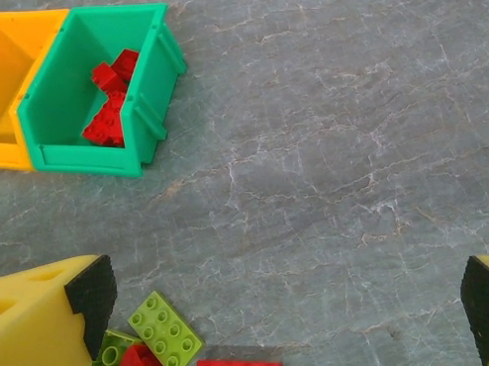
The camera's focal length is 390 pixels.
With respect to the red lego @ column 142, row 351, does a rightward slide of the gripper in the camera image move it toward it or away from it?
away from it
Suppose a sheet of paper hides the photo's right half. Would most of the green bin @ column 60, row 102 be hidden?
no
